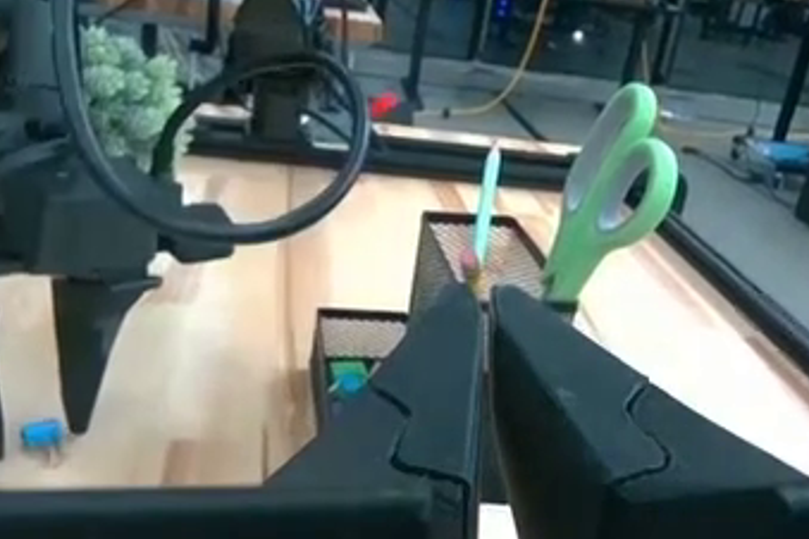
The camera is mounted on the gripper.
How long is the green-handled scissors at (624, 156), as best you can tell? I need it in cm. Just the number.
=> 8.7
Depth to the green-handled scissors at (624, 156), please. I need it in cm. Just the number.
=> 30.9
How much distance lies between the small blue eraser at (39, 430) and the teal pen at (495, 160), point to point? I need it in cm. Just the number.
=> 25.1
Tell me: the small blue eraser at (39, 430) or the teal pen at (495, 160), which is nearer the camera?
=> small blue eraser
